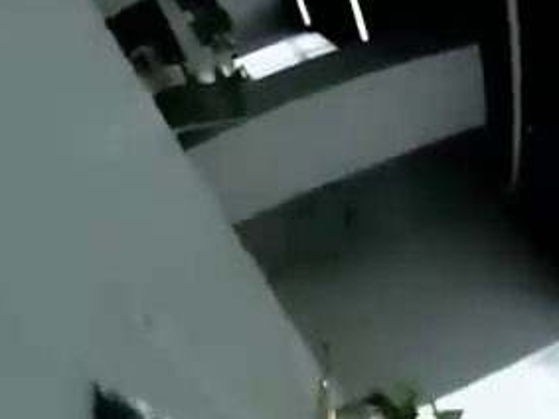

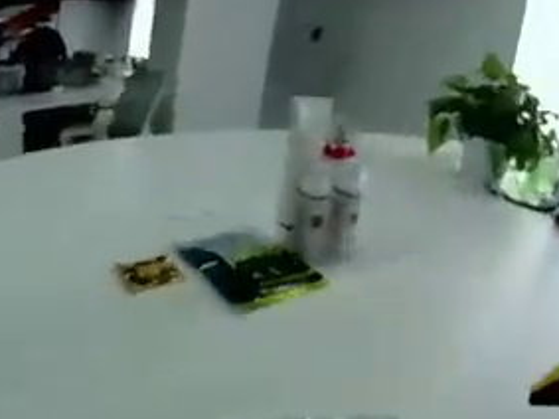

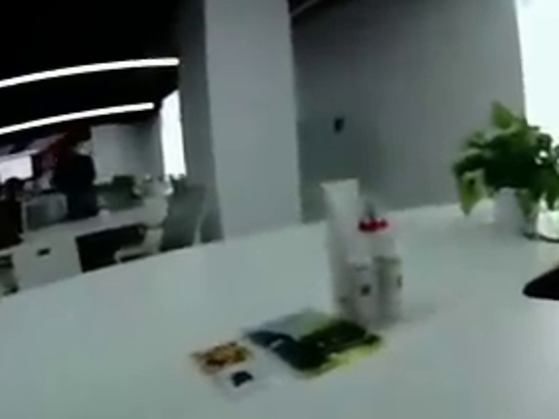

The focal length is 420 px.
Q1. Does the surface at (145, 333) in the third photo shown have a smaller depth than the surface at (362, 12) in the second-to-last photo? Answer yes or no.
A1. Yes.

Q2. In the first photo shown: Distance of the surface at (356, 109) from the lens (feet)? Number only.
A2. 9.2

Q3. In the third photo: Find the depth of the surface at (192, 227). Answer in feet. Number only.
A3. 6.9

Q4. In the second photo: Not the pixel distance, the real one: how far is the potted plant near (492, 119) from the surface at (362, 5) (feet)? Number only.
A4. 8.1

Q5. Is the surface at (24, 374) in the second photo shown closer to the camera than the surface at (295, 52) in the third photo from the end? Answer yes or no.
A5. Yes.

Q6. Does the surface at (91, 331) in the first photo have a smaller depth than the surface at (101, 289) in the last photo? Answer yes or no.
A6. Yes.

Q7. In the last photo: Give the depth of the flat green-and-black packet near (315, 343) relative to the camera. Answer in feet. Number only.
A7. 1.5

